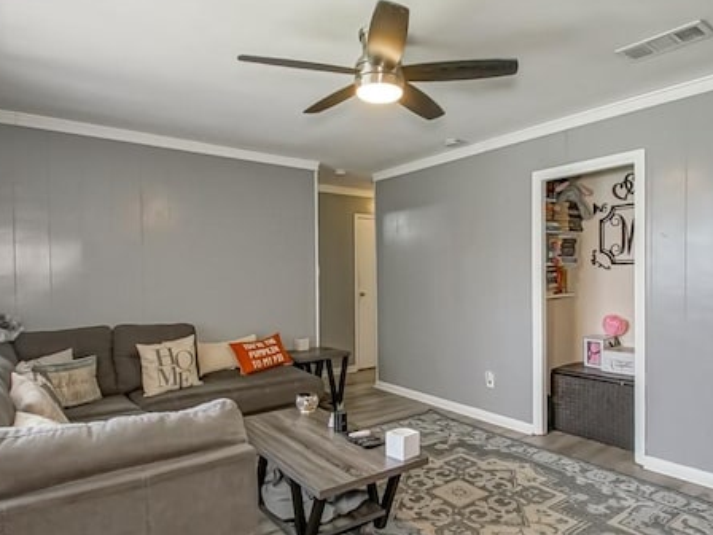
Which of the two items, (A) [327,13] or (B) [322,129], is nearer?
(A) [327,13]

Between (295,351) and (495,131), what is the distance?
2.92m

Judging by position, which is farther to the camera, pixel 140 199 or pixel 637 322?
pixel 140 199

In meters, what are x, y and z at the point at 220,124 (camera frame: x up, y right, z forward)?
(1.16, -1.09, 4.17)

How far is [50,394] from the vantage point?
120 inches

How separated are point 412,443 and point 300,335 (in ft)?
9.84

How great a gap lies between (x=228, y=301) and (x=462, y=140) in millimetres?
2699

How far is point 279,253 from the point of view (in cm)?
524

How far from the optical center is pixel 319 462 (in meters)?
2.43

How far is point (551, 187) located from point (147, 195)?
359 centimetres

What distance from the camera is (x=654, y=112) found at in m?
3.19

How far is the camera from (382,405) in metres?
5.11

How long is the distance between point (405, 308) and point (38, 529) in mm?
4269

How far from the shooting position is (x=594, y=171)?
3623 mm

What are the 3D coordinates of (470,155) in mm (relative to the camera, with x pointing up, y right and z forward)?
(1075, 1102, 4648)

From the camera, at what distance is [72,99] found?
3663 mm

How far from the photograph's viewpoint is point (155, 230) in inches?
180

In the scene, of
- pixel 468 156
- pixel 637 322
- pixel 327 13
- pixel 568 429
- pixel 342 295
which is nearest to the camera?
pixel 327 13

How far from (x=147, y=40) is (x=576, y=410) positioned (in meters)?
3.92

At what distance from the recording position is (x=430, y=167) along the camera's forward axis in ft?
16.8

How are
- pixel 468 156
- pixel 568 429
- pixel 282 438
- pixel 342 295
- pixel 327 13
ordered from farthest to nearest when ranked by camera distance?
pixel 342 295 > pixel 468 156 > pixel 568 429 > pixel 282 438 > pixel 327 13

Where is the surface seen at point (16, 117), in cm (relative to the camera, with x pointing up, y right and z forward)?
(113, -253, 402)

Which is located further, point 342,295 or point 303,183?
point 342,295
